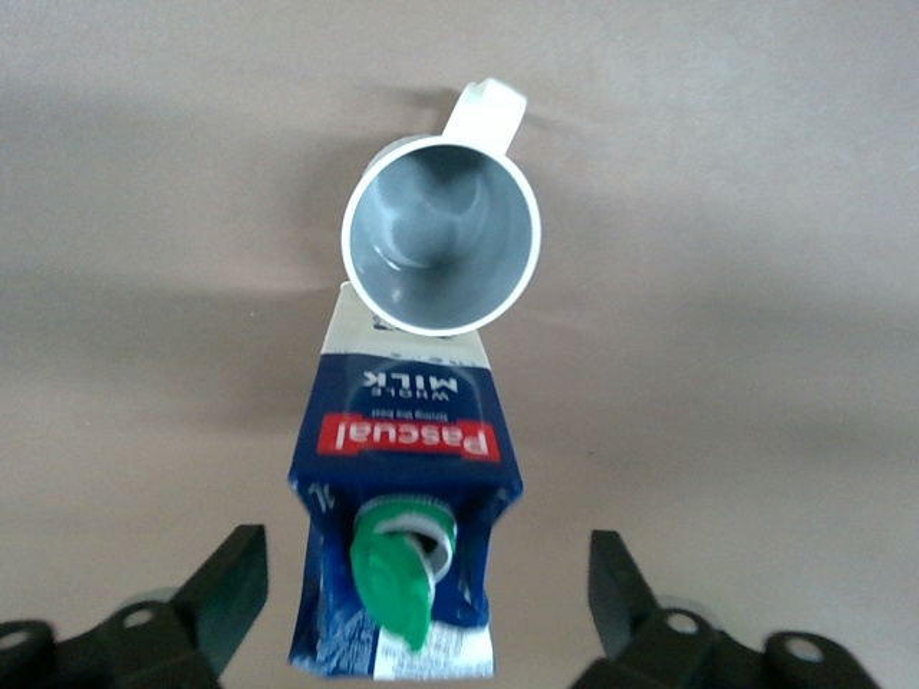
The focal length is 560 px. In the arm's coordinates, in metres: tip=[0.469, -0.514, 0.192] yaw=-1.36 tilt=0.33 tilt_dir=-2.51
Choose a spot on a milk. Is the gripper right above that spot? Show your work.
Milk: at (401, 504)
Spot straight below the gripper: (429, 561)
Offset right in the picture ≈ -0.008 m
Offset up in the picture ≈ 0.022 m
Picture right, in the arm's axes = (cos(yaw), sin(yaw)) = (cos(-1.36), sin(-1.36)) = (0.209, -0.978)
Picture up, in the arm's axes = (-sin(yaw), cos(yaw)) = (0.978, 0.209)
Move = offset right × picture right + offset up × picture up = -0.008 × (0.209, -0.978) + 0.022 × (0.978, 0.209) = (0.020, 0.012) m
New position = tip + move = (0.469, -0.514) + (0.020, 0.012) = (0.489, -0.502) m
Length of the move = √(0.020² + 0.012²) = 0.023 m
Lined up (within 0.02 m)? 0.023 ≥ 0.02, so no
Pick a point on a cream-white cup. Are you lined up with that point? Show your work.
Cream-white cup: at (441, 233)
Spot straight below the gripper: (429, 561)
Offset right in the picture ≈ 0.025 m
Offset up in the picture ≈ 0.061 m
Picture right, in the arm's axes = (cos(yaw), sin(yaw)) = (cos(-1.36), sin(-1.36)) = (0.209, -0.978)
Picture up, in the arm's axes = (-sin(yaw), cos(yaw)) = (0.978, 0.209)
Move = offset right × picture right + offset up × picture up = 0.025 × (0.209, -0.978) + 0.061 × (0.978, 0.209) = (0.065, -0.012) m
New position = tip + move = (0.469, -0.514) + (0.065, -0.012) = (0.534, -0.526) m
Length of the move = √(0.065² + (-0.012)²) = 0.066 m
Lined up (within 0.02 m)? 0.066 ≥ 0.02, so no
